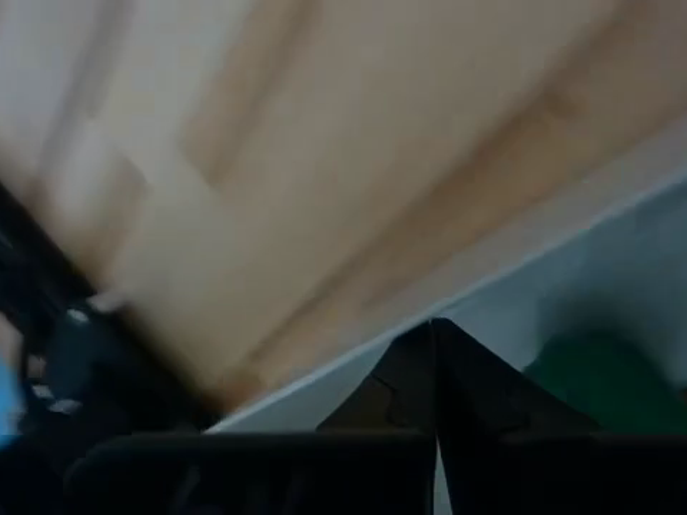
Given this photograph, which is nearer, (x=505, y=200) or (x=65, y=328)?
(x=505, y=200)

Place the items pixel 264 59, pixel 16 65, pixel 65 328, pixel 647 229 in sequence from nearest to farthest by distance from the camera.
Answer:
pixel 647 229, pixel 264 59, pixel 16 65, pixel 65 328

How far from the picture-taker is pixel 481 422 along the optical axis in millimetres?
62

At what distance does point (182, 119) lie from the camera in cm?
20.7

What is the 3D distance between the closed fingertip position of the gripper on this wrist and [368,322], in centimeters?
9.4

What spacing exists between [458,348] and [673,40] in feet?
0.332

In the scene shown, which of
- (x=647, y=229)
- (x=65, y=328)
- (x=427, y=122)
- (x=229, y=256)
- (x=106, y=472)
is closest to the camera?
(x=106, y=472)

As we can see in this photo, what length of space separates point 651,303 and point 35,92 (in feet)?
0.968

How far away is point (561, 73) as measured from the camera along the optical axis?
0.420 ft

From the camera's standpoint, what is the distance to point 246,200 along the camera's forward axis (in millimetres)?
208

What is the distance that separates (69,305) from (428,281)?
0.737 feet

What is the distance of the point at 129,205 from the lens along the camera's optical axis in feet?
0.815

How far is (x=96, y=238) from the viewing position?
0.274 metres

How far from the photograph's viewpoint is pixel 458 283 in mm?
171

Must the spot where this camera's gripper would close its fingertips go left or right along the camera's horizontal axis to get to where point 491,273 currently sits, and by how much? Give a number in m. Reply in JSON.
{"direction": "right", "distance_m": 0.033}

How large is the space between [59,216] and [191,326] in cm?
10.4

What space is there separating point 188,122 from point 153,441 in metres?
0.192

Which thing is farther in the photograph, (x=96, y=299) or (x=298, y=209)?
(x=96, y=299)

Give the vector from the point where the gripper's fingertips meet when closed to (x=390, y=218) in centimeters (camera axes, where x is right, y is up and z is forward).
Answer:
(-0.3, 3.5, 6.7)

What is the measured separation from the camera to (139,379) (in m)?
0.268

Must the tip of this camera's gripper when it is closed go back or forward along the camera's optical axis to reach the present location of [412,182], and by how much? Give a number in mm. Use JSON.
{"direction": "forward", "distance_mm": 57}

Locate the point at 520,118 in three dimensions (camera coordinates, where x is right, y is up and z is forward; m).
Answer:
(0.055, 0.043, 0.138)

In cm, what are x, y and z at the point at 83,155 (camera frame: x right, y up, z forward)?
(-13.3, 5.3, 25.1)

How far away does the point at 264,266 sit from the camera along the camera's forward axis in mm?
219

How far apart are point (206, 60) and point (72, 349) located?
7.53 inches

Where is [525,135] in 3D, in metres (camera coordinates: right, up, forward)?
(0.057, 0.038, 0.139)

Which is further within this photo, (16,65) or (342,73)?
(16,65)
